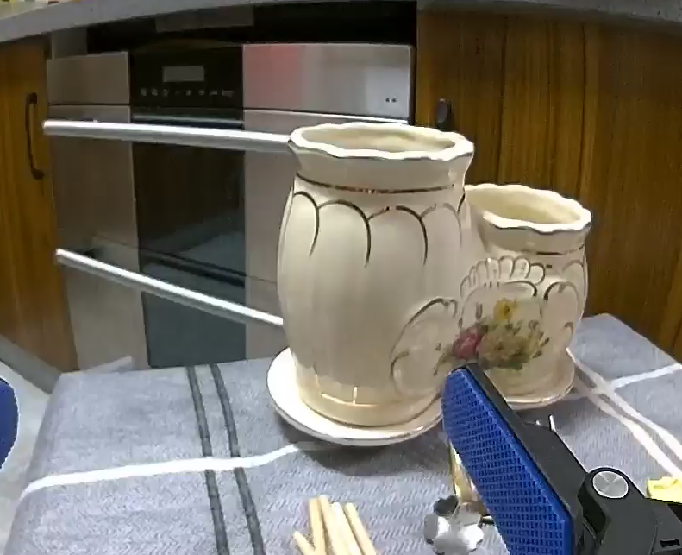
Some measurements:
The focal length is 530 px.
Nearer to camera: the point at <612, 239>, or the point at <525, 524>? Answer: The point at <525, 524>.
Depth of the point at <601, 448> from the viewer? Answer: 10.6 in.
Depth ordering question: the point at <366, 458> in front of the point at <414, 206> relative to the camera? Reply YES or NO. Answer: NO.
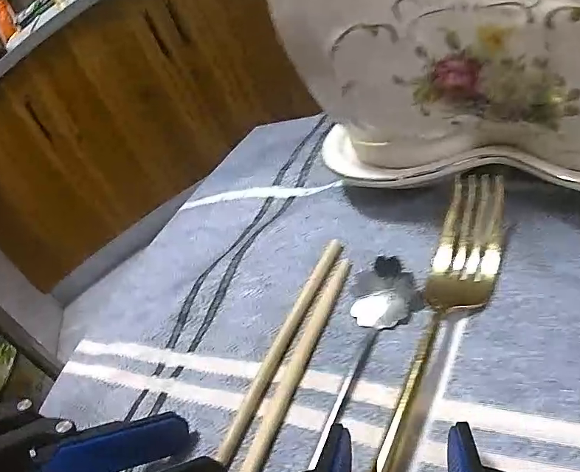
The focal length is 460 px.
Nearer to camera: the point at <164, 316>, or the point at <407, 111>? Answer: The point at <407, 111>.
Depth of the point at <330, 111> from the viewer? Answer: 7.8 in.
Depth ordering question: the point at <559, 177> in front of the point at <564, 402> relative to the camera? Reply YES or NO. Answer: NO.
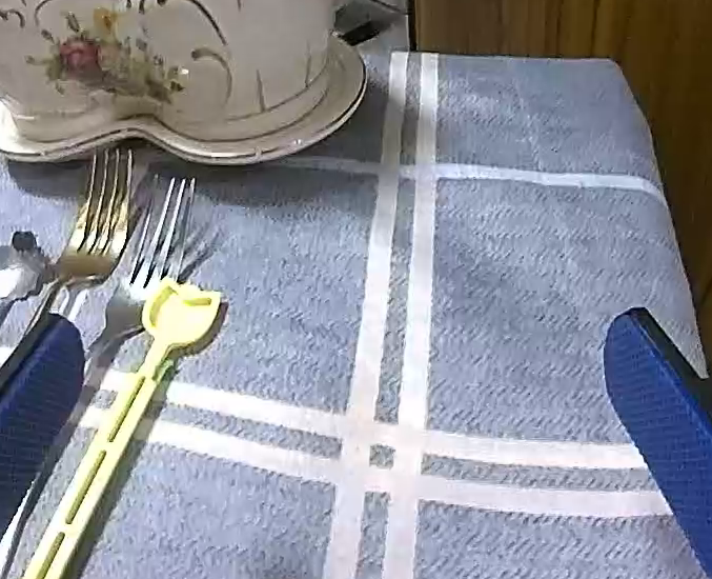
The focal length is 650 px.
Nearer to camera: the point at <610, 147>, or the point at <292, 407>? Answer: The point at <292, 407>.
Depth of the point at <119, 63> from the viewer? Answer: 8.7 in.
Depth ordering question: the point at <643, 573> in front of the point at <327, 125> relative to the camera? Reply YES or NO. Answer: YES.
